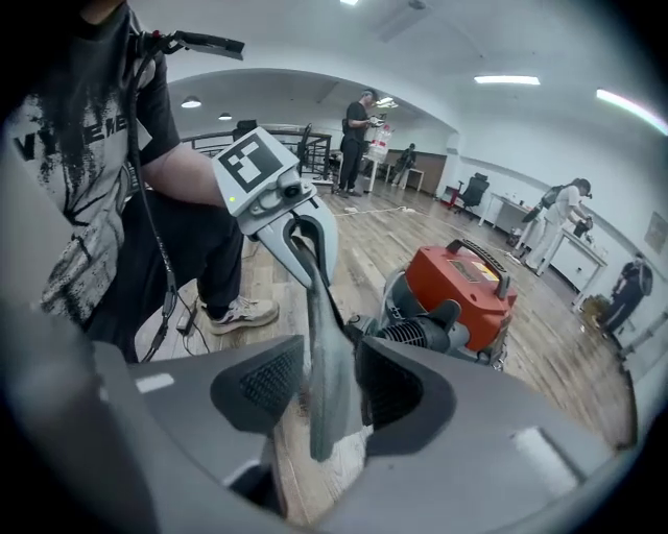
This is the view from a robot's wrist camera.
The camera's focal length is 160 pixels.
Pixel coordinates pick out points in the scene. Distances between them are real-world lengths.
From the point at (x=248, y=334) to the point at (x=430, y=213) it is 310.5 cm.
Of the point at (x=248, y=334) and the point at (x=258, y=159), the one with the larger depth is the point at (x=248, y=334).
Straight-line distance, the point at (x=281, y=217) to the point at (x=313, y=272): 7.9 cm.
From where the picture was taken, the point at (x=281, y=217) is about 18.4 cm away.
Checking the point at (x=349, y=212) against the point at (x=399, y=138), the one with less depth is the point at (x=349, y=212).
